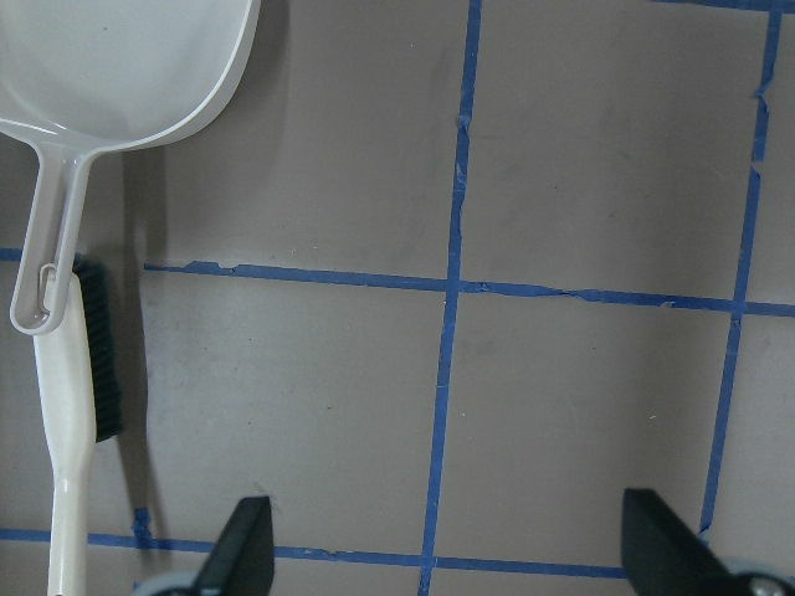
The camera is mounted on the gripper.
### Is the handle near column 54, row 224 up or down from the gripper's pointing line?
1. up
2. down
1

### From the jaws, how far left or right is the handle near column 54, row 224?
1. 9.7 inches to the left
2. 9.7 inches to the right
1

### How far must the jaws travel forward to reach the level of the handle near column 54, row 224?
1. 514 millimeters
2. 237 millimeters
2

